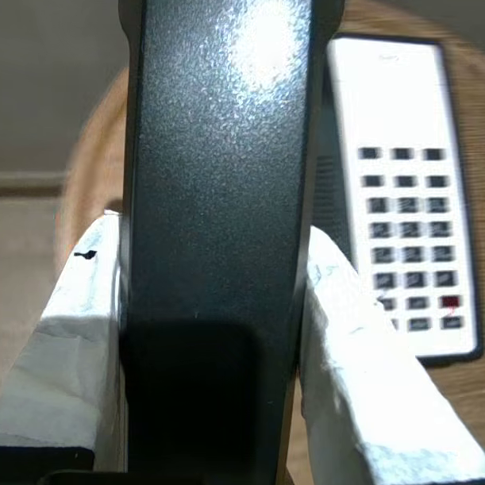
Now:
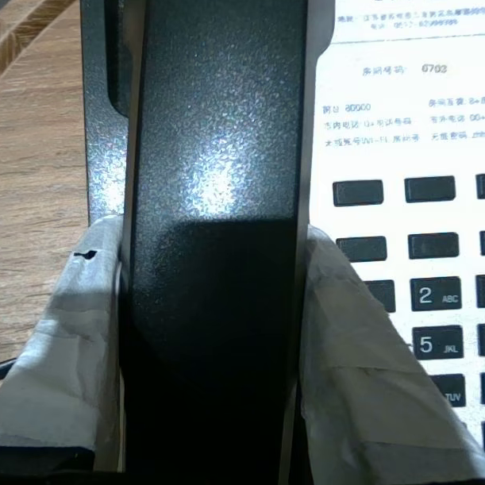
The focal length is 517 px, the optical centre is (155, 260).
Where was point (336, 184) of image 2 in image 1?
[364, 155]
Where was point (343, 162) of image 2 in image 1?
[367, 144]
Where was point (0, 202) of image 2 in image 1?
hidden
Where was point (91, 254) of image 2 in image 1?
on the gripper
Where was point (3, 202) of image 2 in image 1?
hidden
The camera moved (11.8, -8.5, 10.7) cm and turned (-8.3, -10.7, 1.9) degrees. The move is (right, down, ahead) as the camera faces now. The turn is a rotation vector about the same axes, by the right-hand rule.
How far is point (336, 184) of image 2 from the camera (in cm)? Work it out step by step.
Same point in image 1: (364, 155)
Lens distortion: small
Corrected for the turn = (364, 155) rotated by (8.3, 10.7, -1.9) degrees = (495, 48)
Disparity in x = 495 - 336 = 159 px
Pixels from centre = 495 - 155 = 340 px
Depth = (focal length * move right - pixels from centre * move ahead) / disparity = (517 * 11.8 - 340 * 10.7) / 159 = (6100.6 - 3638) / 159 = 2462.6 / 159 = 15.5 cm
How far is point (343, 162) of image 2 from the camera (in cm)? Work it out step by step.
Same point in image 1: (367, 144)
Lens distortion: small
Corrected for the turn = (367, 144) rotated by (8.3, 10.7, -1.9) degrees = (499, 35)
Disparity in x = 499 - 343 = 156 px
Pixels from centre = 499 - 155 = 344 px
Depth = (focal length * move right - pixels from centre * move ahead) / disparity = (517 * 11.8 - 344 * 10.7) / 156 = (6100.6 - 3680.8) / 156 = 2419.8 / 156 = 15.5 cm
